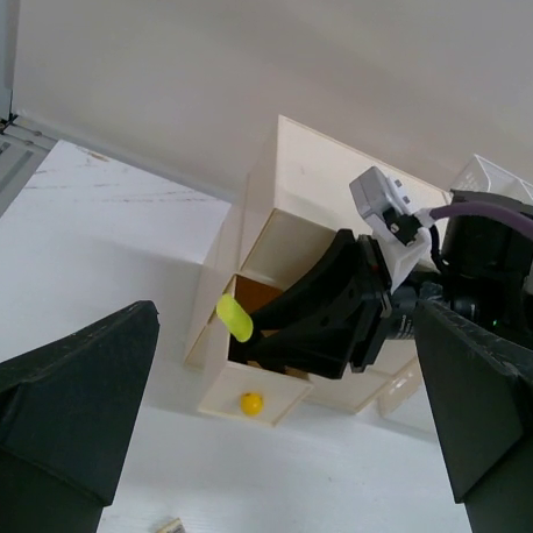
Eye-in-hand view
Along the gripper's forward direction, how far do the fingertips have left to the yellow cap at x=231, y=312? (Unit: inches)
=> 4.2 inches
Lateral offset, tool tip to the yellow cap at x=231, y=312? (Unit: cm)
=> left: 4.7 centimeters
